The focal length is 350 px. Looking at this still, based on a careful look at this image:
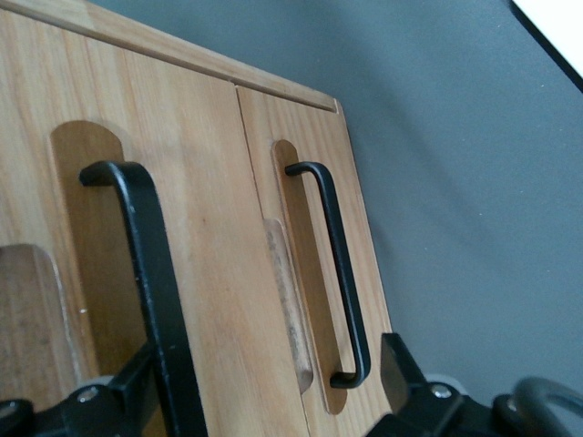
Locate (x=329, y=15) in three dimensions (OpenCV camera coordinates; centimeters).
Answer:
(3.6, -21.9, 37.6)

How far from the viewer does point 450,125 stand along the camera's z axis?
1.057 feet

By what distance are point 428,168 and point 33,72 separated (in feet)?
1.011

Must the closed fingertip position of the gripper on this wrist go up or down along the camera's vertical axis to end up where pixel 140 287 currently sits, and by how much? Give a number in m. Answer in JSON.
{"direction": "up", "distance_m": 0.030}

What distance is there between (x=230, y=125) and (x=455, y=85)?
222mm

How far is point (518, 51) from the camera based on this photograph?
28.6 cm

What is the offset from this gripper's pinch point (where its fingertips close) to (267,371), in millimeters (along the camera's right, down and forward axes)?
(-6, 35, 46)

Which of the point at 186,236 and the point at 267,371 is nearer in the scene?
the point at 186,236

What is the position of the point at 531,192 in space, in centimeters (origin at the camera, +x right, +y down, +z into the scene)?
(19.9, -2.2, 29.3)

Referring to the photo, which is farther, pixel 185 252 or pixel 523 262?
pixel 523 262

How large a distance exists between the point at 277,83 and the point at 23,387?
22.8 centimetres

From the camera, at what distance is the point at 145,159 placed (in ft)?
0.527

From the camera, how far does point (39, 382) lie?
11.7 centimetres

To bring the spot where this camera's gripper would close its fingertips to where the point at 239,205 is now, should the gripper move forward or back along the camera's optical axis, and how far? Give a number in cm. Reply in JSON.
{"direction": "forward", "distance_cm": 5.1}

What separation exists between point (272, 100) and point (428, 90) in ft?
0.543

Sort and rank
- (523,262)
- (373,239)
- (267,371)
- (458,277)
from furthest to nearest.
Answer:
1. (373,239)
2. (458,277)
3. (523,262)
4. (267,371)

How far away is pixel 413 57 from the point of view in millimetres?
333

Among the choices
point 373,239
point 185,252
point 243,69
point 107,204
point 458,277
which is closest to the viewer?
point 107,204

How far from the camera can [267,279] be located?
21.5 cm

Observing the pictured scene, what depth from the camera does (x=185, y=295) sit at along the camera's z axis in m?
0.166

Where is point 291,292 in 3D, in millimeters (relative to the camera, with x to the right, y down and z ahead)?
(-3, 49, 232)

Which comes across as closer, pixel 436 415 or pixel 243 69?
pixel 436 415

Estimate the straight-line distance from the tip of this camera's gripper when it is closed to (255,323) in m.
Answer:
0.047

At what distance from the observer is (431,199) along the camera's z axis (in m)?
0.341

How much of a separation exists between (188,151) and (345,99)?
24.3 centimetres

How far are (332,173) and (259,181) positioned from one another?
0.105 m

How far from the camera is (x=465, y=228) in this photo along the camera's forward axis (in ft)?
1.073
